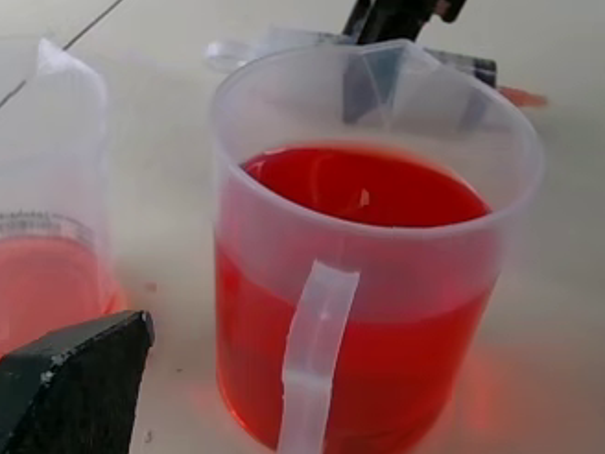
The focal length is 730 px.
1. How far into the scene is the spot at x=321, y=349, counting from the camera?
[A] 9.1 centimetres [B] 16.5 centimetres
B
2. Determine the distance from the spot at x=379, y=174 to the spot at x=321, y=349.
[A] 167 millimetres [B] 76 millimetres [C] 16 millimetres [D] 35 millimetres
B
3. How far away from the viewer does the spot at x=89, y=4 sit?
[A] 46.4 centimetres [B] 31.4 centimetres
A
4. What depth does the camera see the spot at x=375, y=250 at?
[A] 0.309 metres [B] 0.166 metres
B
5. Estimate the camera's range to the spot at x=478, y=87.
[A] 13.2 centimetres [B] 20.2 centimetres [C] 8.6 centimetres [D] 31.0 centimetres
B
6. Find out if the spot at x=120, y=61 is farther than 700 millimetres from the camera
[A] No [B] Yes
A
